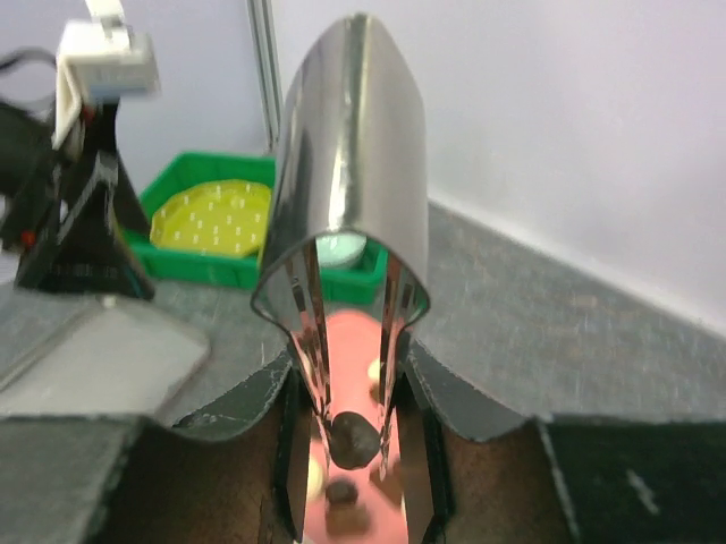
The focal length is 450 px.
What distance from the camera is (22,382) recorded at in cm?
48.0

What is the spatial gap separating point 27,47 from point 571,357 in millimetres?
769

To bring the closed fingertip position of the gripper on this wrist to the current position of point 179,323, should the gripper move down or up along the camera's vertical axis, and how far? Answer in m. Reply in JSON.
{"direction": "down", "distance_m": 0.041}

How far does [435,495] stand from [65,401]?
526 mm

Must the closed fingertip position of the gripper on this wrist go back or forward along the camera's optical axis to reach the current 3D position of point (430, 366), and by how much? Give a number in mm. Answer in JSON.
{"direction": "back", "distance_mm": 44}

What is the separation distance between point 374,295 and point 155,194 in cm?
36.6

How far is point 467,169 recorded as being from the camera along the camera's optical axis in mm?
680

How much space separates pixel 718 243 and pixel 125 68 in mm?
609

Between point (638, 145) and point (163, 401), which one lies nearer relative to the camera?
point (163, 401)

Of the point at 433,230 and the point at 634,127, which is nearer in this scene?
the point at 634,127

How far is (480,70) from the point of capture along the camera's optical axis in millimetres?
584

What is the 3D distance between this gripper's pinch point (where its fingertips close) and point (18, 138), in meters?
0.25

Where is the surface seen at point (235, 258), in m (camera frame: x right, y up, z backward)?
(-0.151, 0.017, -0.532)

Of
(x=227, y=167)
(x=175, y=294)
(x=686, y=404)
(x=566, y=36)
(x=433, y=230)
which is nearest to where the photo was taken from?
(x=686, y=404)

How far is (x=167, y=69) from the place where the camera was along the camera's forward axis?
27.76 inches

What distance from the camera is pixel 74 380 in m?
0.48

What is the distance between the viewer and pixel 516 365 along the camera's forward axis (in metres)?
0.50

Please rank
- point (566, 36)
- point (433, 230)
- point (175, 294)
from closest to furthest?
point (566, 36) → point (175, 294) → point (433, 230)

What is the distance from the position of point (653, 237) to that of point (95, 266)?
23.76 inches

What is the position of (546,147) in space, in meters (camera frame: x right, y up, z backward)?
(0.245, 0.165, -0.582)

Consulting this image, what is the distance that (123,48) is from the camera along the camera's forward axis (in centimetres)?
23.6

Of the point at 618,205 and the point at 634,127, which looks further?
the point at 618,205

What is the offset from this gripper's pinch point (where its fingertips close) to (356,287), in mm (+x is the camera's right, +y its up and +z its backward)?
(-3, 3, -385)

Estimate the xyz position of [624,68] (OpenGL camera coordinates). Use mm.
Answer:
(286, 222, -476)

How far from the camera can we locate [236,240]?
0.64 metres

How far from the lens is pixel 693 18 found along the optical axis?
420 millimetres

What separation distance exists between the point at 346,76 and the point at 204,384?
46.2 centimetres
